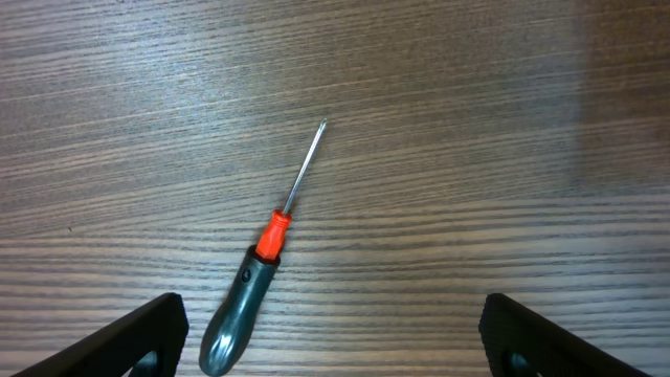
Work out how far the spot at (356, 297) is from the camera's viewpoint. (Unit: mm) Estimated at 188 mm.
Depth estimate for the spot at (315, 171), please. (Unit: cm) Close to 17.0 cm.
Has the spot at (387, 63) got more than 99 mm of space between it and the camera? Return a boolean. True
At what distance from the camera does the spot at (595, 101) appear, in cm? Approximately 16.1 cm.
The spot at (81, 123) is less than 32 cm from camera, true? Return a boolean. True
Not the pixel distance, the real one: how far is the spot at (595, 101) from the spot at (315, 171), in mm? I get 139 mm.
